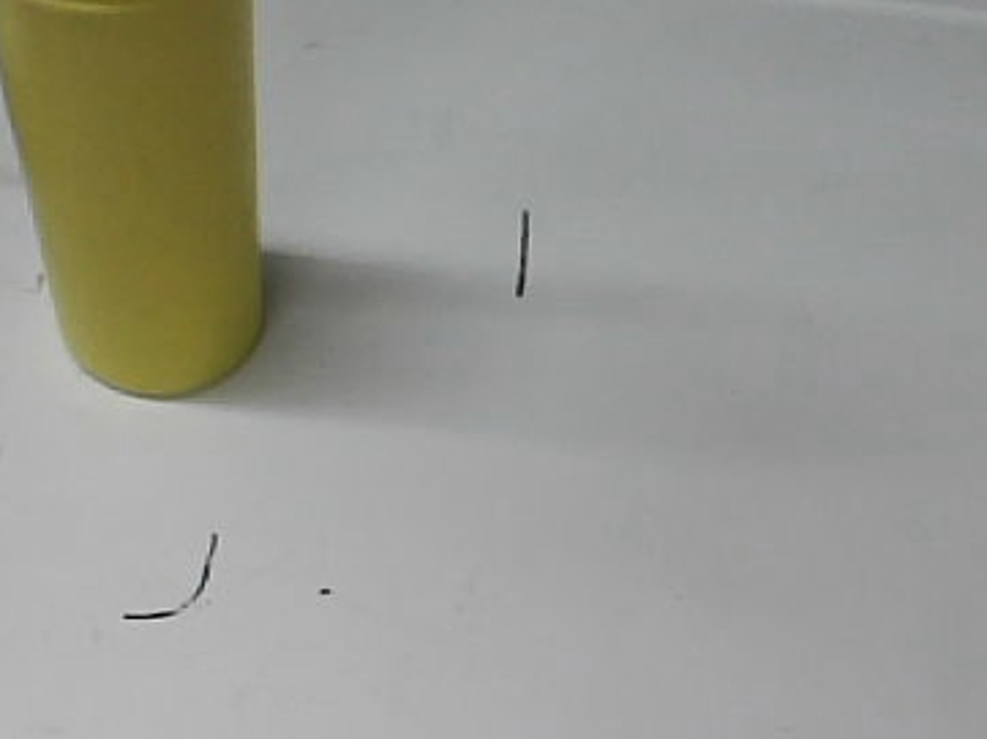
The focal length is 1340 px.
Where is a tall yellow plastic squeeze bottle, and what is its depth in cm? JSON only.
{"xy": [118, 28], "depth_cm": 29.8}
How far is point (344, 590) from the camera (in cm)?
38.6
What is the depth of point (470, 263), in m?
0.451
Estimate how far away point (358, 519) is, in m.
0.398
